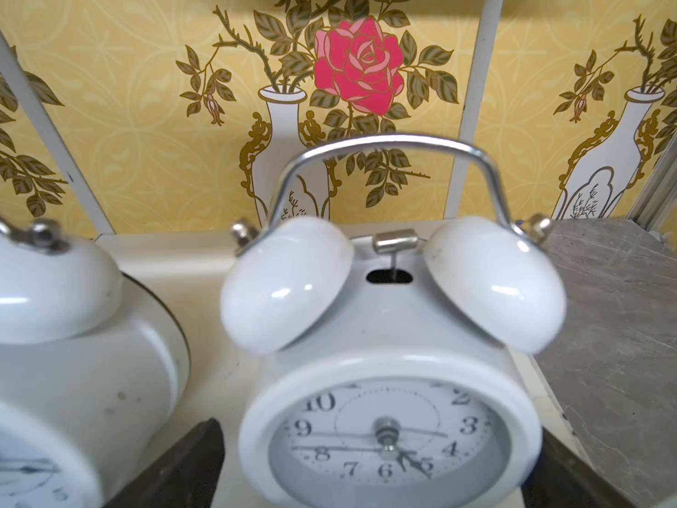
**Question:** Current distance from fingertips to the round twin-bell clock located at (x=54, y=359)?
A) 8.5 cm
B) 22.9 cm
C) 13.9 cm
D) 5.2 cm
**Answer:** A)

